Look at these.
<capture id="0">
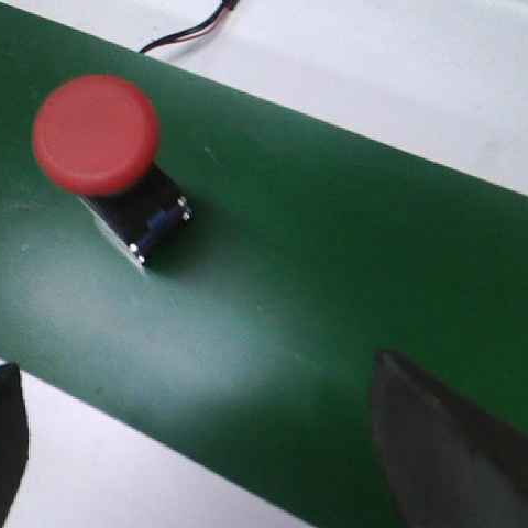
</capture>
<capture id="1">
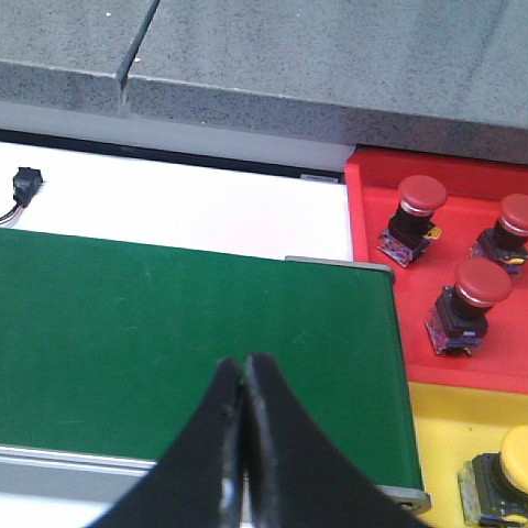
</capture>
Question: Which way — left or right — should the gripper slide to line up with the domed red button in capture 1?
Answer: right

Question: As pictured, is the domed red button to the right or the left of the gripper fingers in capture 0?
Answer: left

